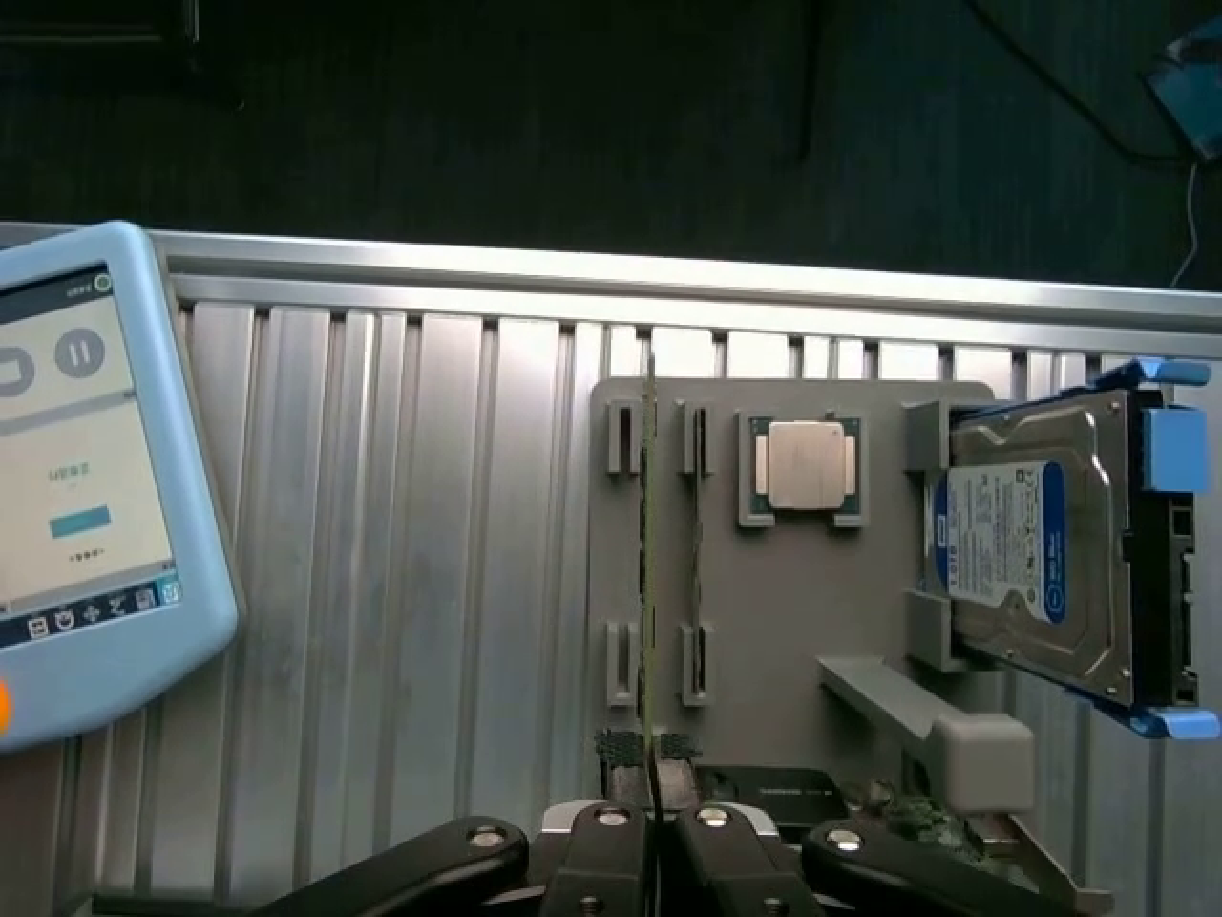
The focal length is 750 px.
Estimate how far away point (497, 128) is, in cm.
123.4
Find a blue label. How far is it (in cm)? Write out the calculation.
Pixel: (1022, 554)
Opposite edges: (997, 465), (997, 608)
Size in the image = 608 - 465 = 143 px
Real size ≈ 5.9 cm
Distance from the camera = focal length × real size / size in the image = 750 × 5.9 / 143 = 30.9 cm
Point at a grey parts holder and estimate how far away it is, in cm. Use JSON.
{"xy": [764, 631], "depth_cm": 37.8}
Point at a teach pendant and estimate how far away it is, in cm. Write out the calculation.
Pixel: (86, 499)
Opposite edges: (119, 222), (119, 717)
Size in the image = 717 - 222 = 495 px
Real size ≈ 22.8 cm
Distance from the camera = focal length × real size / size in the image = 750 × 22.8 / 495 = 34.5 cm
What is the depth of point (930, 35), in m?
1.279
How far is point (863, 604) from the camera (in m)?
0.381
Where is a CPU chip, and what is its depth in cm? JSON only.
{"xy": [804, 467], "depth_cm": 36.9}
